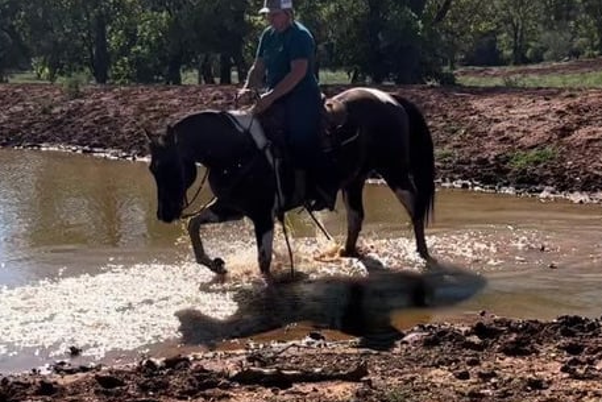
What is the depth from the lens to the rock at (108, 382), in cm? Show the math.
Edge pixels: (95, 381), (124, 382)
True size across the view ≈ 19.1 cm
Apparent size = √((124 − 95)² + (382 − 381)²) = 29 px
Focal length ≈ 900 px
Depth = focal length × true size / apparent size = 900 × 19.1 / 29 = 592.8 cm
